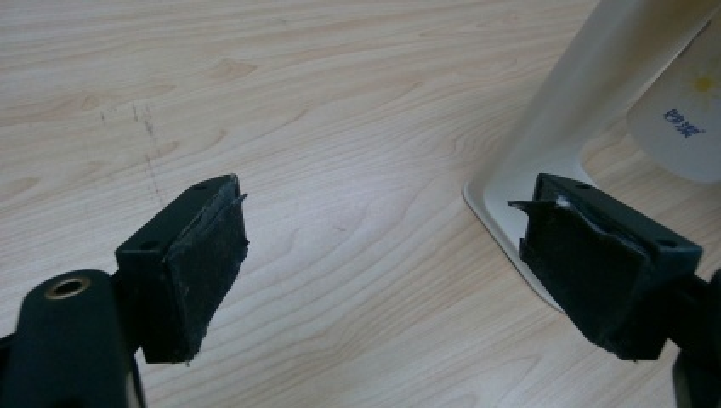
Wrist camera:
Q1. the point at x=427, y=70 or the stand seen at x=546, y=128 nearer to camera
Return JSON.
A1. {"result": "stand seen at x=546, y=128"}

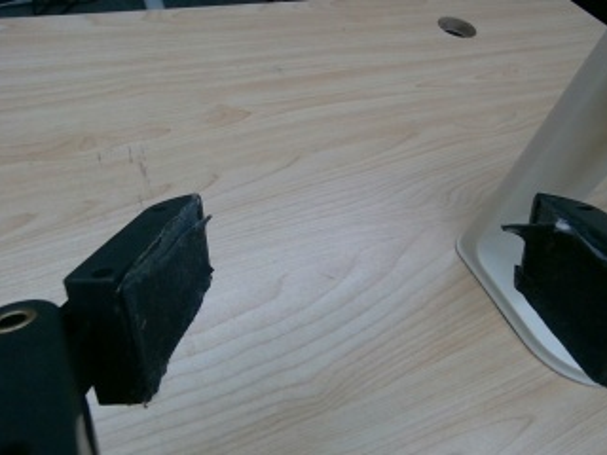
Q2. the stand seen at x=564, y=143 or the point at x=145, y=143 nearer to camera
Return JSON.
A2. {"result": "stand seen at x=564, y=143"}

